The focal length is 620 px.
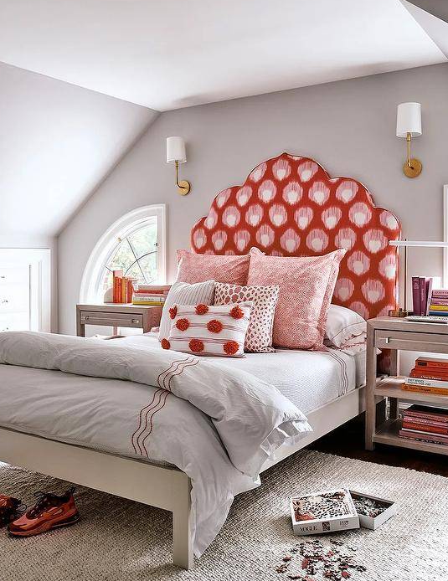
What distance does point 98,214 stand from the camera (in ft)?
17.7

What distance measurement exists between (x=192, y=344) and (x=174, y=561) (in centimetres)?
133

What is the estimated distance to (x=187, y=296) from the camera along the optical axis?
3678 mm

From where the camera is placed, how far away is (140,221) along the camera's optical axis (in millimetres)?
5218

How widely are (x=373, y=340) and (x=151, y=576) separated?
6.25 feet

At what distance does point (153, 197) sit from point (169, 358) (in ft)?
9.55

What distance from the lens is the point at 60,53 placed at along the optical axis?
3621mm

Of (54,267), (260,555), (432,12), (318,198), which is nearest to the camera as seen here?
(260,555)

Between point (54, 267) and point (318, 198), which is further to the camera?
point (54, 267)

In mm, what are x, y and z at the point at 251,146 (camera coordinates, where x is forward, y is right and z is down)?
(4554, 203, -1062)

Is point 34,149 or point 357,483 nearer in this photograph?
point 357,483

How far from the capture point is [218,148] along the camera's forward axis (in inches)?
186

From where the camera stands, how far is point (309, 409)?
2916mm

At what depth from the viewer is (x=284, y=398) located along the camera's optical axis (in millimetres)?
2355

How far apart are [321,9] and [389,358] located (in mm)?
2121

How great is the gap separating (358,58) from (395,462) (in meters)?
2.34

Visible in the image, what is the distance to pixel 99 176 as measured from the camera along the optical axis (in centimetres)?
523

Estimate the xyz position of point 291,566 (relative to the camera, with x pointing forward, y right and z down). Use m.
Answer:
(2.12, 0.23, 0.95)

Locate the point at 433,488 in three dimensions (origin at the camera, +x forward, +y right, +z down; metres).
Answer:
(2.86, 0.97, 0.92)

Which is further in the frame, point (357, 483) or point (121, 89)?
point (121, 89)

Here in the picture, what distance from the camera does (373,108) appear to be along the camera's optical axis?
4030 mm

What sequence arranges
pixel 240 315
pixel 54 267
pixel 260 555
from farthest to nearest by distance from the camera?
pixel 54 267, pixel 240 315, pixel 260 555

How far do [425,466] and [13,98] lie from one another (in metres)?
3.38
